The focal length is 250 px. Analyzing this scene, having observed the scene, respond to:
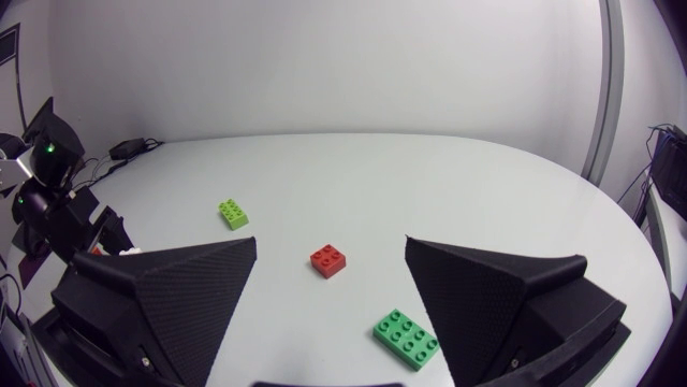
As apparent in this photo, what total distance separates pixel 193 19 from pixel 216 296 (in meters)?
0.883

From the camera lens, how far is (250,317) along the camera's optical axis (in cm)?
23.4

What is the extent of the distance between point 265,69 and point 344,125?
0.956 feet

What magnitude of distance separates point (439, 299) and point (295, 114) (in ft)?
2.303

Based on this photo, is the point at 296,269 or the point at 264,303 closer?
the point at 264,303

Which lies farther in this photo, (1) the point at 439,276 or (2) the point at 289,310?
(2) the point at 289,310

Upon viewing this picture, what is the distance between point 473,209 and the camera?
35.8cm

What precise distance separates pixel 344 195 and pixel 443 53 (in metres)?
0.461

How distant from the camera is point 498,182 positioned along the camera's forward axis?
1.358 ft

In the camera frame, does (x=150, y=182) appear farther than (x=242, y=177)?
Yes

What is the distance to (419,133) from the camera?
679 millimetres

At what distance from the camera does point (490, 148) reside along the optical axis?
1.793 ft

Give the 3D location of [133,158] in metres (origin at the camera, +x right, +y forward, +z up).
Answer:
(-0.879, 0.801, 0.099)

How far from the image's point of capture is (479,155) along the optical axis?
1.706 feet

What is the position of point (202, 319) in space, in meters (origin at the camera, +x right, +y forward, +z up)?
(-0.046, 0.065, -0.048)

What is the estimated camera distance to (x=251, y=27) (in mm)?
584

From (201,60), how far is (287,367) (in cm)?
85.8

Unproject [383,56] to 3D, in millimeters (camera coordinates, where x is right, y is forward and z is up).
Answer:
(130, 575, 327)

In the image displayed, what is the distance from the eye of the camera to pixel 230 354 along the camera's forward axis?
19.2cm

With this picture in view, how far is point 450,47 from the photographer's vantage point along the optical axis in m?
0.520

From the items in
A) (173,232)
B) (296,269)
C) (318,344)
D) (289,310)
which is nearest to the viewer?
(318,344)

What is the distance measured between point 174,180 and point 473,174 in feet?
2.393

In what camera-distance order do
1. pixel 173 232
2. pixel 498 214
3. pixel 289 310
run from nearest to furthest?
pixel 289 310, pixel 498 214, pixel 173 232
